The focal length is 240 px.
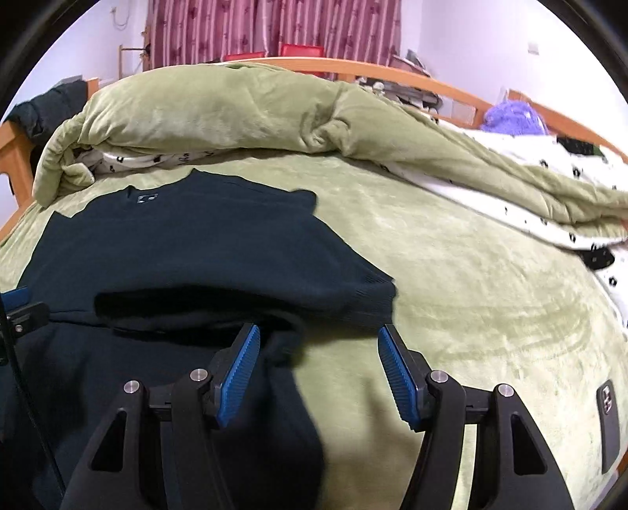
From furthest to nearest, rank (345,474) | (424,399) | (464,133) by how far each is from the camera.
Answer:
1. (464,133)
2. (345,474)
3. (424,399)

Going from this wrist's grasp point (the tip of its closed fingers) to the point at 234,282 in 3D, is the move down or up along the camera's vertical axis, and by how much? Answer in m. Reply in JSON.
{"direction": "up", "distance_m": 0.028}

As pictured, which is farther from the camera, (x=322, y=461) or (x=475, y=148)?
(x=475, y=148)

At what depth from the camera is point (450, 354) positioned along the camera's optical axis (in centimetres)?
18.2

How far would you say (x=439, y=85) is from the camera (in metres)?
0.68

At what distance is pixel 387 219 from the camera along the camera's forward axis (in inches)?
12.87

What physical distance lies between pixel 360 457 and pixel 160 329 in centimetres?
17.2

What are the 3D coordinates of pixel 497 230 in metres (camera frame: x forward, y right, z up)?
(0.342, 0.315, 0.067)

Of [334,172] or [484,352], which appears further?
[334,172]

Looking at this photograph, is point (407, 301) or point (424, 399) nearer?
point (424, 399)

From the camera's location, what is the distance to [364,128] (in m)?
0.41

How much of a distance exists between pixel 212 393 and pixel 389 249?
252mm

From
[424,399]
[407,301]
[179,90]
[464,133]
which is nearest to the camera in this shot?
[424,399]

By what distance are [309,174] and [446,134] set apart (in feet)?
1.04

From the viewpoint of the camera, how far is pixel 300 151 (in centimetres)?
49.6

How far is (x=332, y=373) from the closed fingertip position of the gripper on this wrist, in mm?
58

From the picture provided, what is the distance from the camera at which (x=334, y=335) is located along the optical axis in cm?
19.3

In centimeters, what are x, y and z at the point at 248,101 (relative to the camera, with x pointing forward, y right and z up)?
(40.5, -14.8, 35.0)

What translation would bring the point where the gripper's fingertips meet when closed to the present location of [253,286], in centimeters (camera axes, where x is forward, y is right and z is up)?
(1.4, -4.1, 2.5)

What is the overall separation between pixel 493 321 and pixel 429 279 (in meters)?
0.09

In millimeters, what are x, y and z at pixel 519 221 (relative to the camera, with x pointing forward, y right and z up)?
(354, 398, 93)

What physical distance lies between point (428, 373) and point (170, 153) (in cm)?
59.1

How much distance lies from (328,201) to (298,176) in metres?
0.10

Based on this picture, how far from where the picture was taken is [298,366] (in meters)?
0.17

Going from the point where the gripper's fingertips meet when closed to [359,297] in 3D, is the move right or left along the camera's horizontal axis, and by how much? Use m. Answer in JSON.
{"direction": "right", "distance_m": 0.028}

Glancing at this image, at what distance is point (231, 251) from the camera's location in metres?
0.17

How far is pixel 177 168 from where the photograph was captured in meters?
0.44
